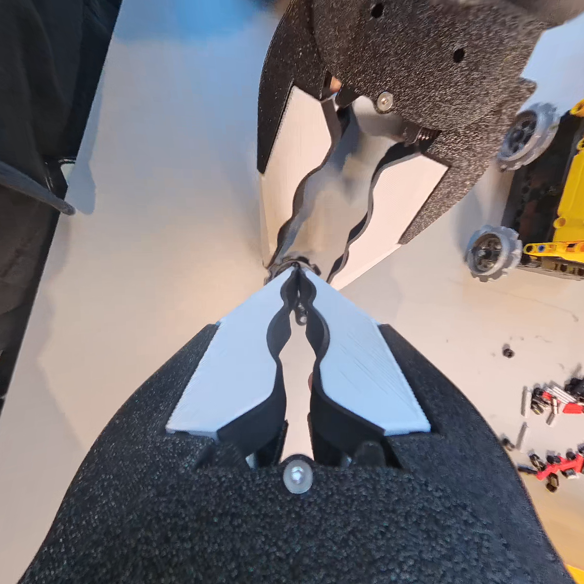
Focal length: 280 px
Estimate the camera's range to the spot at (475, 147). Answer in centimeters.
11 centimeters.
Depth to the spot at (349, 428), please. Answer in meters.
0.07 meters.
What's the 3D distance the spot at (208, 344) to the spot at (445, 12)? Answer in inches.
5 inches.
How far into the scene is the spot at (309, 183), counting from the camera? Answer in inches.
8 inches.
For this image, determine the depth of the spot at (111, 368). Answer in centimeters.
21 centimeters.
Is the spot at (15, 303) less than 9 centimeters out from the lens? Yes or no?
No.
